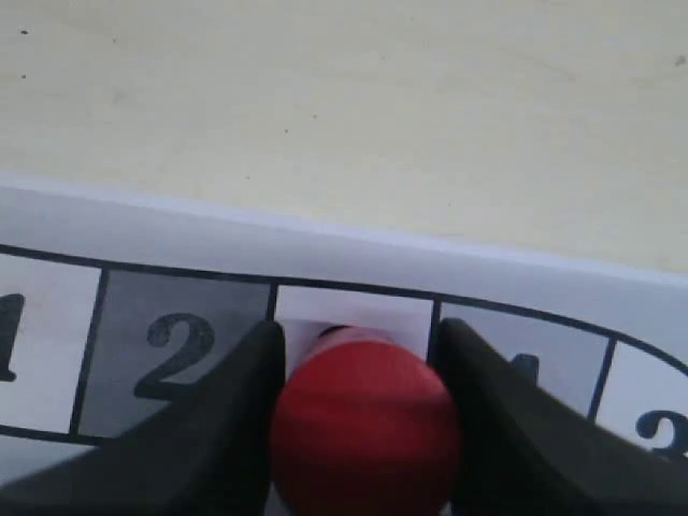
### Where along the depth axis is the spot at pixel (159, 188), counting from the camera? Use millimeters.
Its depth is about 150 millimeters.

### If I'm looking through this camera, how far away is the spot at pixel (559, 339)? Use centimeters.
Roughly 14.8 centimeters.

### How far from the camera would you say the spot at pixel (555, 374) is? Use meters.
Maybe 0.147 meters.

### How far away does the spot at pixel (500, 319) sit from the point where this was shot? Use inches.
Close to 5.8 inches.

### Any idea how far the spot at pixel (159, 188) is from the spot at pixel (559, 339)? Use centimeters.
Roughly 11.9 centimeters.

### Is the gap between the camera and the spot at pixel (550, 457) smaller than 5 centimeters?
No.

